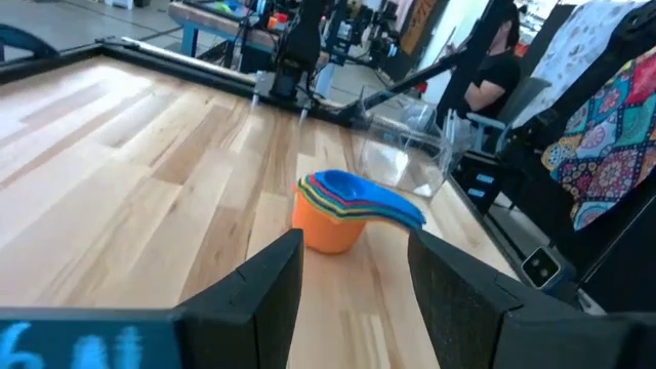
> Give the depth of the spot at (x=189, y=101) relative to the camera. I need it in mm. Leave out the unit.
598
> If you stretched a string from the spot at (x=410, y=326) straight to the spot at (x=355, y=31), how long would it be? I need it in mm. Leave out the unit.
2074
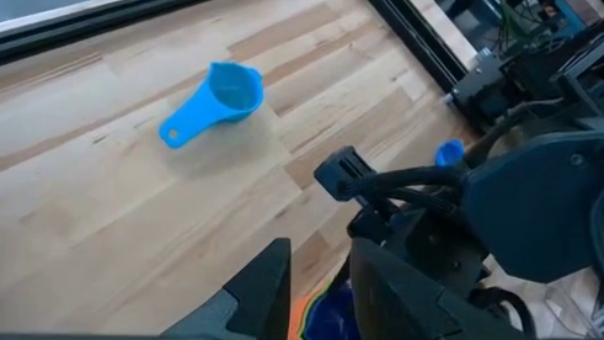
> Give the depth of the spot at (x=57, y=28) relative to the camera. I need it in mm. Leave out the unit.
401
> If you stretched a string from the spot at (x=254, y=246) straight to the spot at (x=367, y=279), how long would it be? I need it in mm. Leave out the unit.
339
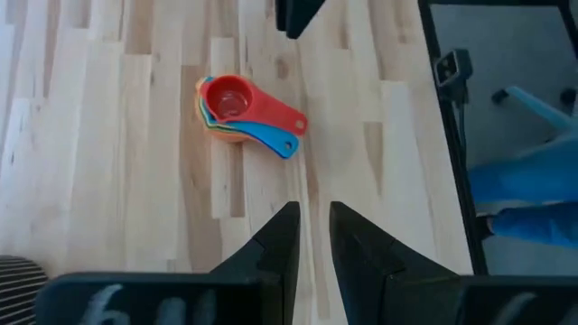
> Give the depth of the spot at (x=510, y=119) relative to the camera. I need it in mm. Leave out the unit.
1452
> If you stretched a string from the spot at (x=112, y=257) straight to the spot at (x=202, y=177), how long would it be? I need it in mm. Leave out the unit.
149
